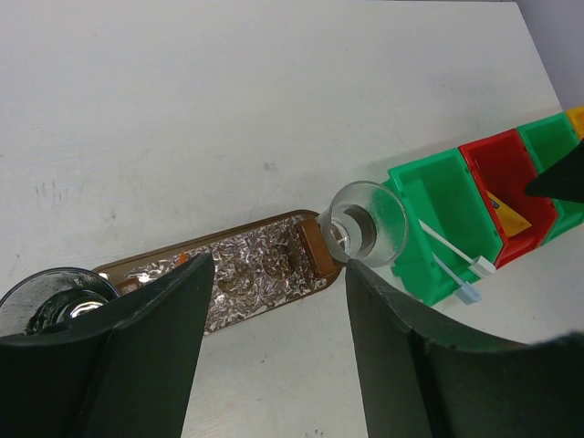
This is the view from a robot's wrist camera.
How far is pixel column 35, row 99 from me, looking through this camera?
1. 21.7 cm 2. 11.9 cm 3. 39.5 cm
3. 39.5 cm

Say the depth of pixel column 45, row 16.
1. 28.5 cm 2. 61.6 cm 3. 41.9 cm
3. 41.9 cm

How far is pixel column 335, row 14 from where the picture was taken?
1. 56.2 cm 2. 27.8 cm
1. 56.2 cm

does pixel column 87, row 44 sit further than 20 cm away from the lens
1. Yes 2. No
1. Yes

